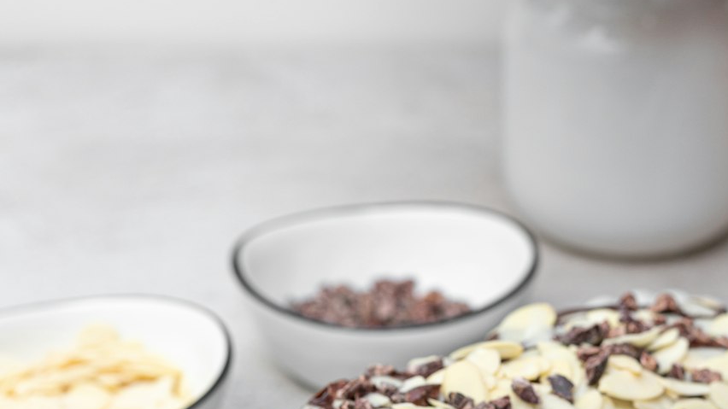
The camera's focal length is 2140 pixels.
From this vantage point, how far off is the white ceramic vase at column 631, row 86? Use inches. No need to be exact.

The white ceramic vase at column 631, row 86 sits about 29 in away.

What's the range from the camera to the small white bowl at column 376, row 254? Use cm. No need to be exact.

It's about 75 cm away.

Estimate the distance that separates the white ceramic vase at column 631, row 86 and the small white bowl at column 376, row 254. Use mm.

Estimated: 106 mm.

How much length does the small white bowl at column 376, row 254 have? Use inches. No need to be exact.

4 in, roughly.

